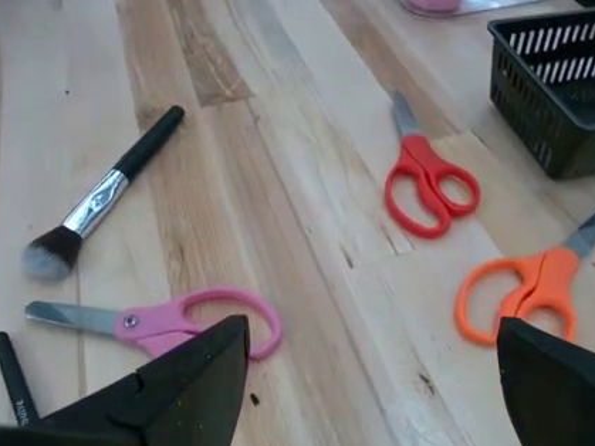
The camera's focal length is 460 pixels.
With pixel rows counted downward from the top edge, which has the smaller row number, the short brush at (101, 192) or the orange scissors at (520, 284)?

the short brush

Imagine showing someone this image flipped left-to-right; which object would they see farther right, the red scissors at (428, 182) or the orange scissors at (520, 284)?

the red scissors

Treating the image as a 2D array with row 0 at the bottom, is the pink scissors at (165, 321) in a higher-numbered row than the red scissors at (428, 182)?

no

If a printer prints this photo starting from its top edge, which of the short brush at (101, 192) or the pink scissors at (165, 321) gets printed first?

the short brush

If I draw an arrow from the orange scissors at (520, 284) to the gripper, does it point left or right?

left

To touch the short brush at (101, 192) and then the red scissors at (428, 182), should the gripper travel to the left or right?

right

